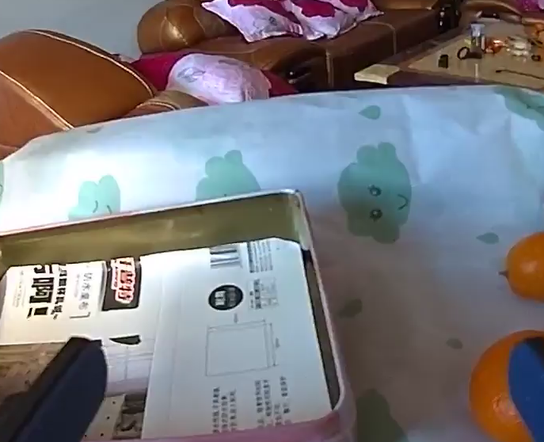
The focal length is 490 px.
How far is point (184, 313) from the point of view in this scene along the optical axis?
0.829 ft

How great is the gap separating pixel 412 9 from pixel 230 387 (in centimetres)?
337.6

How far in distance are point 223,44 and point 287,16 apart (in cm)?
40.4

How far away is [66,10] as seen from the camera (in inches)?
83.75

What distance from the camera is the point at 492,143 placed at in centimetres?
27.6

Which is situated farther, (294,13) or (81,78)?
(294,13)

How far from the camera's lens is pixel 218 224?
279 millimetres

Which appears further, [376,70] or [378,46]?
[378,46]

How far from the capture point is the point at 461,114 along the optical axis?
0.288 m

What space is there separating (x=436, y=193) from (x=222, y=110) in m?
0.158

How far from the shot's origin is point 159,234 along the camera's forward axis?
0.279 m

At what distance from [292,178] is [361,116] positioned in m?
0.061

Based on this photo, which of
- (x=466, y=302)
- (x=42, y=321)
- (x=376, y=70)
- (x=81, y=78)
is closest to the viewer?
(x=466, y=302)

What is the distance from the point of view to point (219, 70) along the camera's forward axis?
132.1 cm

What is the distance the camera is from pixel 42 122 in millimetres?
1044

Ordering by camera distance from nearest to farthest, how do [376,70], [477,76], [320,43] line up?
[477,76] < [376,70] < [320,43]

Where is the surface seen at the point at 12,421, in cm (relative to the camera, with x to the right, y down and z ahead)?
(-4.7, 3.6, 7.3)

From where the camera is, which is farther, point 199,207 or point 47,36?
point 47,36

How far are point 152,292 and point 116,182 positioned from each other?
93 mm

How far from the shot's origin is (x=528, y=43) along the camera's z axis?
68.99 inches

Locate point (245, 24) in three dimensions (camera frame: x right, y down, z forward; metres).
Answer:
(-0.142, -0.965, 2.250)

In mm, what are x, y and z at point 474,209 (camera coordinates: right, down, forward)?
(124, -6, 279)

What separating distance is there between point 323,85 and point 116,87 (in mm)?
1328
